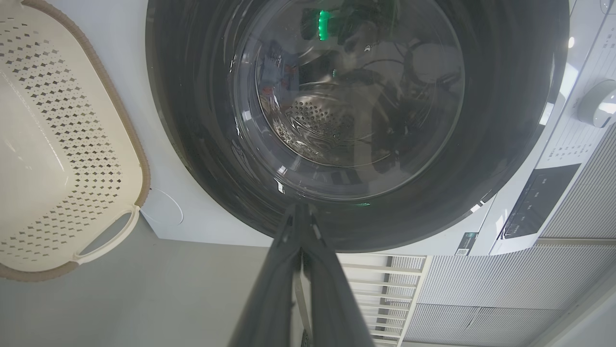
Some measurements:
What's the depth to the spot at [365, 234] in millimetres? 377
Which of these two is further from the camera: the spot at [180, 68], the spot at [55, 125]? spot at [55, 125]
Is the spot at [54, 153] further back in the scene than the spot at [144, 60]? Yep.
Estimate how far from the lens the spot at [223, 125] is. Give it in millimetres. 311
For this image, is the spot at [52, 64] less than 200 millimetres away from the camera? Nope.
